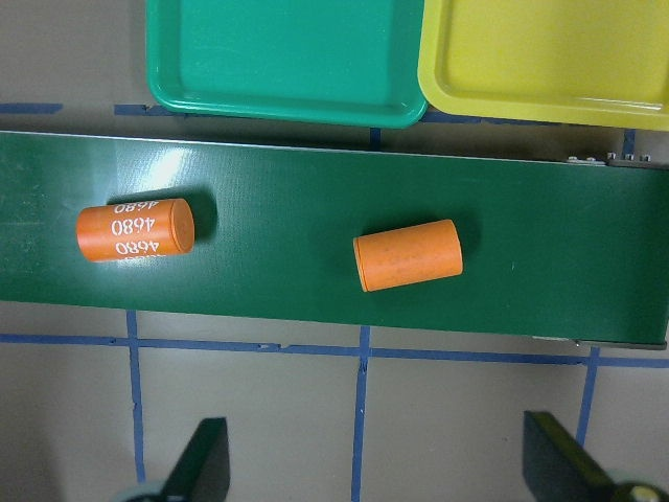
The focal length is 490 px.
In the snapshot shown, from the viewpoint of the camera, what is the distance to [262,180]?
40.6cm

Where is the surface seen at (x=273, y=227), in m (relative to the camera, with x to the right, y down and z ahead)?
(-0.054, -0.020, 0.414)

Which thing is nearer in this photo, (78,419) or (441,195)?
(441,195)

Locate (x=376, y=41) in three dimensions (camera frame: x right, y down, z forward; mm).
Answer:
(36, -189, 439)

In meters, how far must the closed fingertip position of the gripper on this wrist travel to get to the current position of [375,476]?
0.429

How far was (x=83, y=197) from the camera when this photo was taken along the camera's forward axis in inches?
16.37

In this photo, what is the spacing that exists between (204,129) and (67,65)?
5.54 inches

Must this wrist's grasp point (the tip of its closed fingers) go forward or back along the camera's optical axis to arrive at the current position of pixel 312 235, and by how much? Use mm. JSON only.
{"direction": "forward", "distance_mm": 254}

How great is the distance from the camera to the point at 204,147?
403mm

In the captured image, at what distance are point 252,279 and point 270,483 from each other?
0.885ft

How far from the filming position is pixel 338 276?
1.378ft

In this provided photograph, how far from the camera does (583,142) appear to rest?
454mm

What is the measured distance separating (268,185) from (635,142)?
0.342 meters

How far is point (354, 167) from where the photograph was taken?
0.401 m

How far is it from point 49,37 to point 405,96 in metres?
0.336

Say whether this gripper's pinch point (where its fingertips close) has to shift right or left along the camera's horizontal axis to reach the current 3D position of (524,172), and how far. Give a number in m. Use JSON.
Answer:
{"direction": "right", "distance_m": 0.141}

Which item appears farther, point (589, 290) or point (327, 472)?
point (327, 472)

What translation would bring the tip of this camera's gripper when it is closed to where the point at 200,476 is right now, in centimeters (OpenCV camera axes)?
(-4.5, -0.3, -4.3)

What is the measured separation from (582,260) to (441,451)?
261 mm

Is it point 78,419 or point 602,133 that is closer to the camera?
point 602,133

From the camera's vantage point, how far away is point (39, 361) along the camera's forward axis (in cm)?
52.6

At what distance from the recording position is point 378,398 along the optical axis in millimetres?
520

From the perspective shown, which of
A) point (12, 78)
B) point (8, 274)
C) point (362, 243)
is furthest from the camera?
point (12, 78)

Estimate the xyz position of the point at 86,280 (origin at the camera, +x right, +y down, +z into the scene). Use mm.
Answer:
(-221, 26, 429)

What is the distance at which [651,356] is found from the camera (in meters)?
0.497

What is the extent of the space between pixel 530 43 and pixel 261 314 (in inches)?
13.40

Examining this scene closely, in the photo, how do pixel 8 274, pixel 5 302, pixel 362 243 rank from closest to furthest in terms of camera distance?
pixel 362 243
pixel 8 274
pixel 5 302
